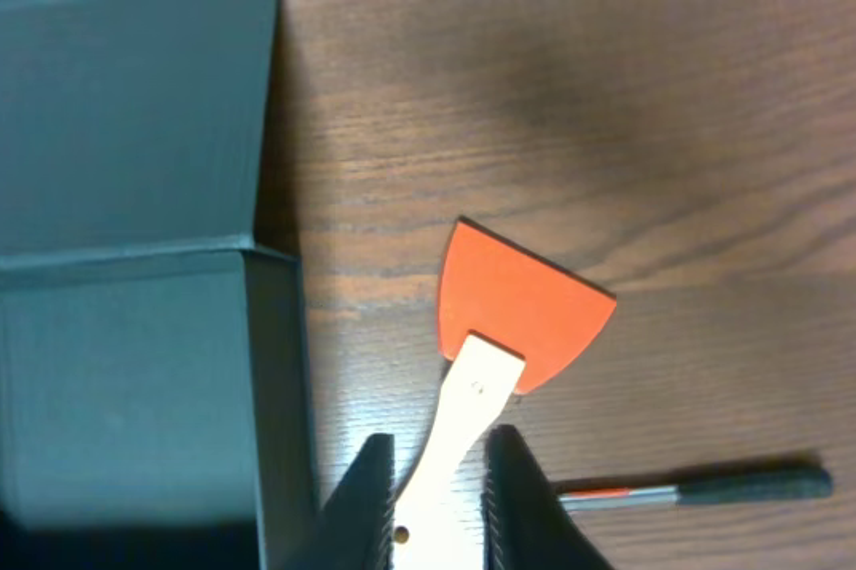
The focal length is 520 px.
the scraper seen at (524, 313) offset left or right of the gripper ... right 2.5 in
the screwdriver seen at (786, 484) depth along approach from the jaw tips ... 5.4 in
the screwdriver seen at (786, 484) in-plane fingertip correction ... right 8.0 in / down 5.6 in
distance camera to the scraper seen at (524, 313) ... 11.2 in
